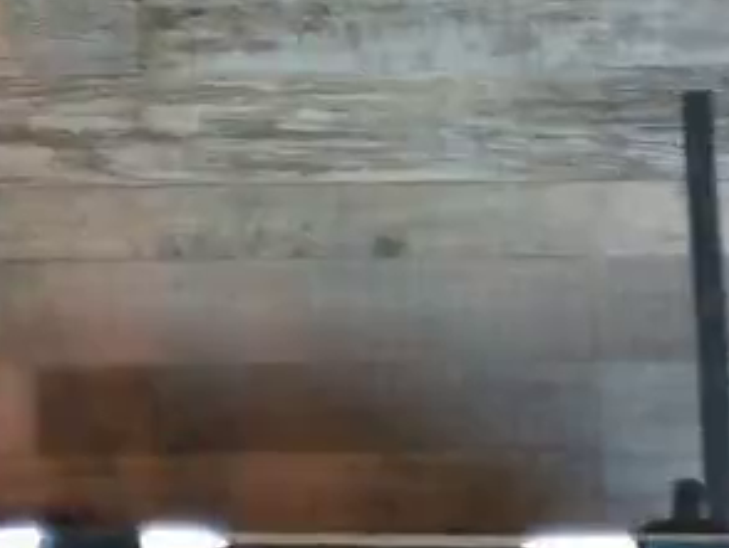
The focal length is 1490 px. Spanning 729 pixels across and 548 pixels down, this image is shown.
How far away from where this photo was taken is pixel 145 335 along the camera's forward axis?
0.934 metres

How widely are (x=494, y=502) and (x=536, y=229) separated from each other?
17.0cm

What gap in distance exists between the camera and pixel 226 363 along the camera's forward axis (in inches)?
36.85

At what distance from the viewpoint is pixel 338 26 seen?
938mm

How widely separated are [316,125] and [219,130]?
61 mm

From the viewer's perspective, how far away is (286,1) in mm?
937

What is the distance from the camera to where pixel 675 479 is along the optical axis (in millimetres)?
945

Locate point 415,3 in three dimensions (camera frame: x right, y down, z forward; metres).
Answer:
(0.032, -0.171, 0.941)

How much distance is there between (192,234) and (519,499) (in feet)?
0.854

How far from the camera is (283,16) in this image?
3.073 feet

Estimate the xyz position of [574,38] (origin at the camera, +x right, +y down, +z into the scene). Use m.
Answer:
(0.132, -0.148, 0.945)

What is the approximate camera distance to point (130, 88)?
0.932 metres

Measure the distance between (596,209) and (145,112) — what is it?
0.290 metres

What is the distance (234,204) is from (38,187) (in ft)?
0.409

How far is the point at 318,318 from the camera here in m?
0.938

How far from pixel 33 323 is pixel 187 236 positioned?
111 mm

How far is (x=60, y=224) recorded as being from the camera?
3.058ft

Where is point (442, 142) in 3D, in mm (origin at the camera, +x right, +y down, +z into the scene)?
(49, -83, 941)
